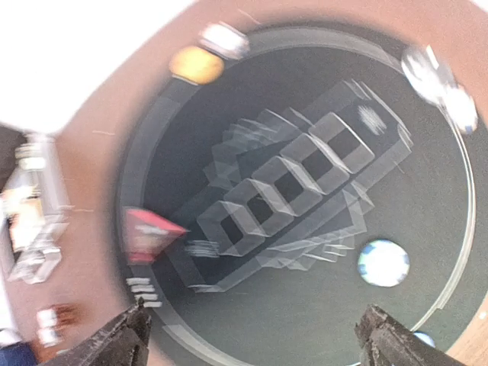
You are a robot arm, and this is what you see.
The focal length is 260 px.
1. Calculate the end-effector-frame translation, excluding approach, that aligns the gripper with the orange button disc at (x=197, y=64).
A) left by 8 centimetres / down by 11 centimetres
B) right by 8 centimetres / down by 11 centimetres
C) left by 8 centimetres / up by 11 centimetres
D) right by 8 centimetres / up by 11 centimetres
C
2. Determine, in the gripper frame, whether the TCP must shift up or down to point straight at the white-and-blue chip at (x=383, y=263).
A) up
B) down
B
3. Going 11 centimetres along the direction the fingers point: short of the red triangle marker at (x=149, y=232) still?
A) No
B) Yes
B
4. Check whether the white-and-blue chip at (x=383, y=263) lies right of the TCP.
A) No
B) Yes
B
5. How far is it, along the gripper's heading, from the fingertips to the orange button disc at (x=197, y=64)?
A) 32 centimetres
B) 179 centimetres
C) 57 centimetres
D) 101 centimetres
A
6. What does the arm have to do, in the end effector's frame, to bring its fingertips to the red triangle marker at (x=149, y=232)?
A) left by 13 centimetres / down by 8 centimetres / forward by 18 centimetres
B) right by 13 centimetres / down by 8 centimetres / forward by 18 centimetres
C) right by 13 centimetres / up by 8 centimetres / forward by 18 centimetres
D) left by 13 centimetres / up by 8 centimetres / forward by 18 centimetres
A
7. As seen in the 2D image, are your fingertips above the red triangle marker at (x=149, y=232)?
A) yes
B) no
B
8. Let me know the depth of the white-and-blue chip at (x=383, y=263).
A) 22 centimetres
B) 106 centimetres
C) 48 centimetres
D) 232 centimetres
A
